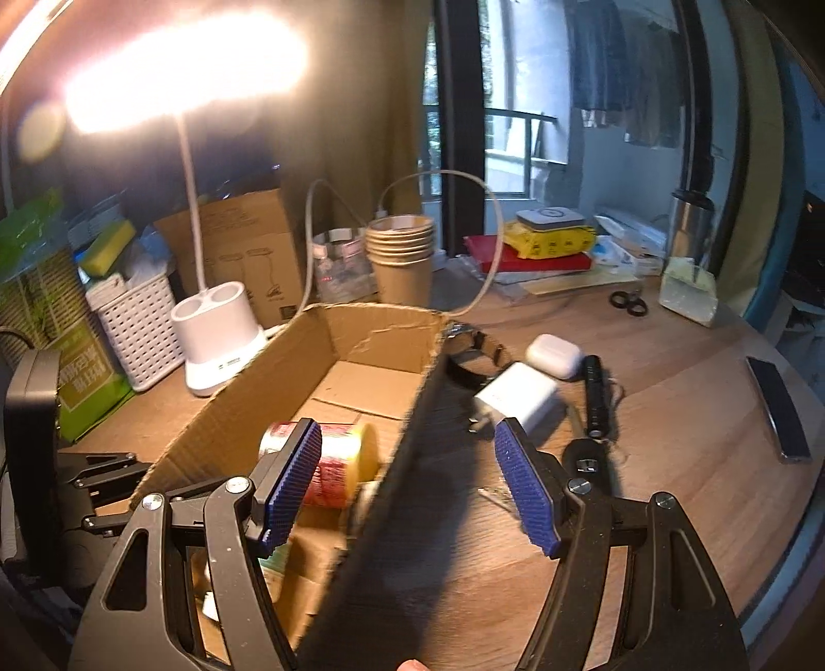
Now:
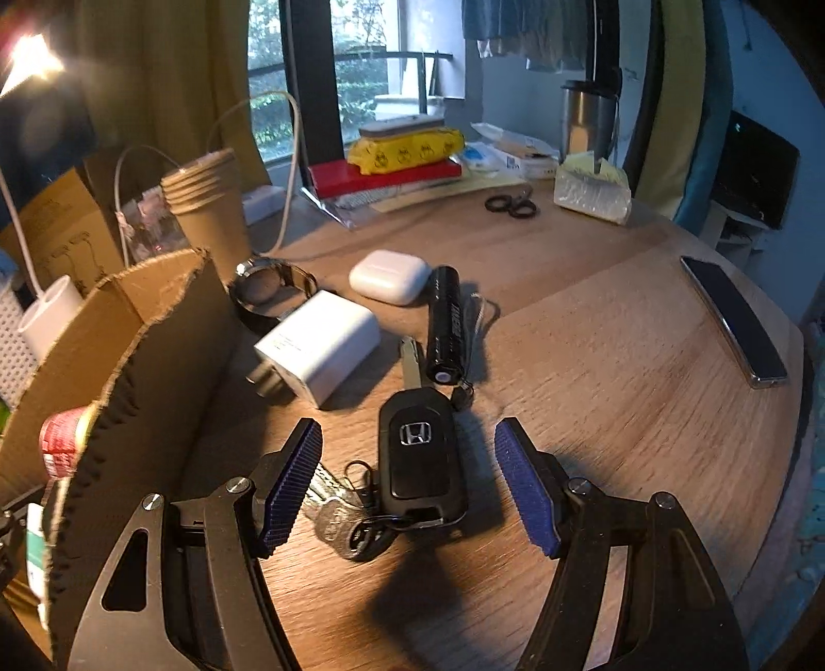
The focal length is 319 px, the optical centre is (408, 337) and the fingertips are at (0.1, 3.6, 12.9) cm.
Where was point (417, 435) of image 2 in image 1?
[589, 466]
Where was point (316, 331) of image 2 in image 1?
[522, 392]
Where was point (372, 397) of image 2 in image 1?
[550, 441]
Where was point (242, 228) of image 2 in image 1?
[429, 288]
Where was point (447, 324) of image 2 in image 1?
[600, 399]
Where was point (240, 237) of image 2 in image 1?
[426, 295]
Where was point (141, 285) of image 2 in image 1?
[349, 320]
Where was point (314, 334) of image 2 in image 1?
[522, 395]
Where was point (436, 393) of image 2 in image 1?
[595, 442]
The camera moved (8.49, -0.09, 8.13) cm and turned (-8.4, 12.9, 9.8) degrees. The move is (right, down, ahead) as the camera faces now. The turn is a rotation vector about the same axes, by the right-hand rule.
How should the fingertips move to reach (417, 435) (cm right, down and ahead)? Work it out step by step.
Match in image 1: (589, 466)
Lens distortion: too large to triangulate
Depth ≈ 12.9 cm
Right of the camera = (x − centre x) × depth ÷ focal length = (417 − 408) × 12.9 ÷ 319 = 0.4 cm
Down from the camera = (y − centre y) × depth ÷ focal length = (435 − 337) × 12.9 ÷ 319 = 4.0 cm
Offset = (right, down, depth) − fingertips = (0.4, 4.0, 12.9) − (0.1, 3.6, 12.9) = (0.3, 0.4, 0.0) cm
Between the fingers? yes
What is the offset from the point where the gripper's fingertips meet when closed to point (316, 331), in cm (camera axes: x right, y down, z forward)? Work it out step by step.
Match in image 1: (522, 392)
Lens distortion: too large to triangulate
Depth ≈ 16.3 cm
Right of the camera = (x − centre x) × depth ÷ focal length = (316 − 408) × 16.3 ÷ 319 = -4.7 cm
Down from the camera = (y − centre y) × depth ÷ focal length = (331 − 337) × 16.3 ÷ 319 = -0.3 cm
Offset = (right, down, depth) − fingertips = (-4.7, -0.3, 16.3) − (0.1, 3.6, 12.9) = (-4.8, -3.9, 3.4) cm
Between the fingers? no
